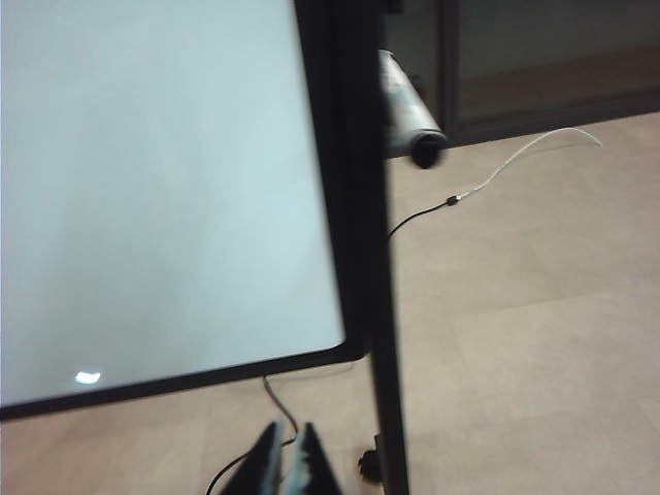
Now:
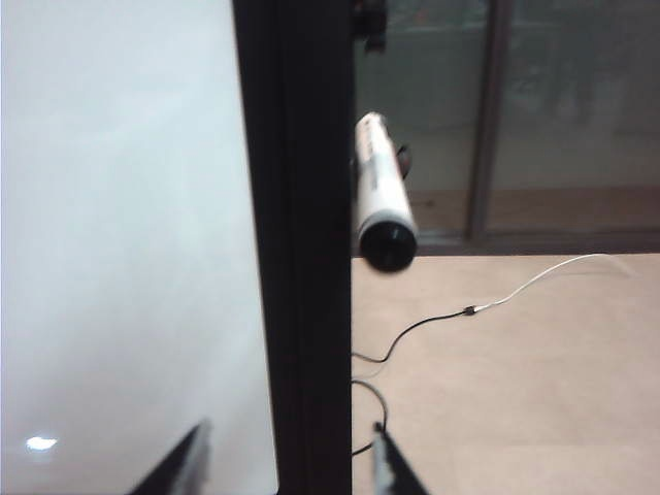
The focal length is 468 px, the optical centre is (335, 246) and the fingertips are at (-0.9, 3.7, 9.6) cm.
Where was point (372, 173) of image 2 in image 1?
[404, 102]
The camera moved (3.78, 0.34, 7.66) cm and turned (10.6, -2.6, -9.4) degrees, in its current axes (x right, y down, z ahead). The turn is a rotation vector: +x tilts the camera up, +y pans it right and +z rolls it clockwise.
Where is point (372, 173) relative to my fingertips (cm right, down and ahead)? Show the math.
Same point in image 1: (404, 102)
Lens distortion: small
With the camera's turn undone = (404, 102) rotated by (-10.6, 2.6, 9.4) degrees = (438, 206)
Shift in x = 438 - 372 = 66 px
Pixels from centre = 438 - 335 = 103 px
Depth = (focal length × move right - pixels from centre × move ahead) / shift = (468 × 3.78 - 103 × 7.66) / 66 = (1769.04 - 788.98) / 66 = 980.06 / 66 = 14.8 cm
Right of the camera = (x - centre x) × depth / focal length = (372 - 335) × 14.8 / 468 = 1.2 cm
Down from the camera = (y - centre y) × depth / focal length = (173 - 246) × 14.8 / 468 = -2.3 cm
From the fingertips = (right, down, depth) - fingertips = (1.2, -2.3, 14.8) - (-0.9, 3.7, 9.6) = (2.1, -6.0, 5.2) cm
Between the fingers? no
